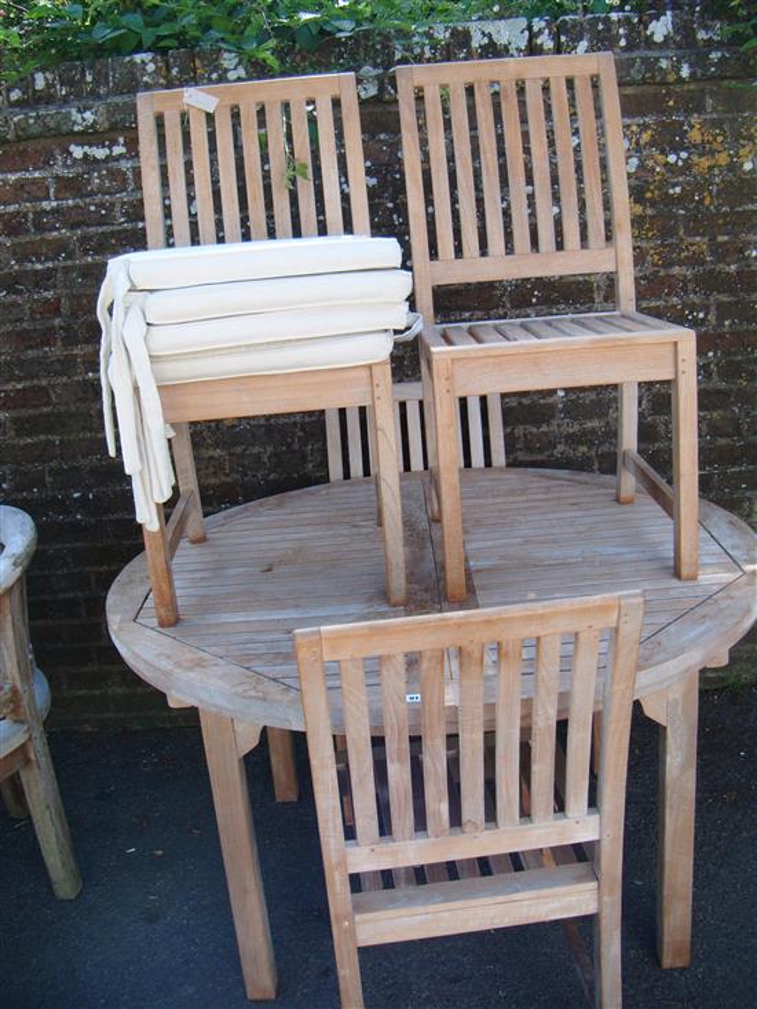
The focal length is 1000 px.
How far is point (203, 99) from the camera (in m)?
2.219
